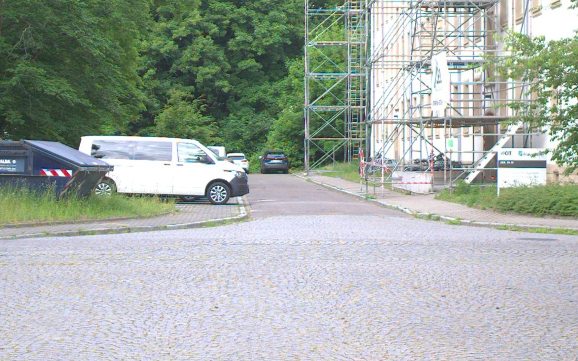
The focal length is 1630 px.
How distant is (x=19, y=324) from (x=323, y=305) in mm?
3171

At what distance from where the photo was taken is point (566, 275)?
65.3 feet

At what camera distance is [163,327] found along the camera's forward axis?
13798 mm

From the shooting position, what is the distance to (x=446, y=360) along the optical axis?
1188cm

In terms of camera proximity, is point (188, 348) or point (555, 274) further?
point (555, 274)

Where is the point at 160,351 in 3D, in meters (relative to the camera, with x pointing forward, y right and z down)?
(12.30, -0.97, 1.28)

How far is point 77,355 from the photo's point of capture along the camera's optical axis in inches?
472

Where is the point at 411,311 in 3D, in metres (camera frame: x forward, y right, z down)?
(15.40, 1.15, 1.22)

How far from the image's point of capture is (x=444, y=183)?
52.5m

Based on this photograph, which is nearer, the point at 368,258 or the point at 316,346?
the point at 316,346

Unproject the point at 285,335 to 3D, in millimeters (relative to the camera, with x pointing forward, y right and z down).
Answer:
(13377, -28, 1260)

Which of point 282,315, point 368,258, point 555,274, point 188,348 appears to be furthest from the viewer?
point 368,258

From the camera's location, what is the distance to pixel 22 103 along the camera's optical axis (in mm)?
64357

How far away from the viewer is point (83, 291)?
679 inches

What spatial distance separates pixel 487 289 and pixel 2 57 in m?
47.1

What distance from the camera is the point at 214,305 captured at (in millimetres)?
15705

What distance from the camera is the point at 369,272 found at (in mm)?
19782

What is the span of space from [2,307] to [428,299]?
4.26 m

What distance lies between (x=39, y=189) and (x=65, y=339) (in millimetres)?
21586

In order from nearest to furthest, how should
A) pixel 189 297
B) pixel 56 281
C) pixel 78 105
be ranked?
pixel 189 297 → pixel 56 281 → pixel 78 105

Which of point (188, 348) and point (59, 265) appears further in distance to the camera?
point (59, 265)

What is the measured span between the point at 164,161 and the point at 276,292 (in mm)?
31231

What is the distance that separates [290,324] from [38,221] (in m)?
18.9
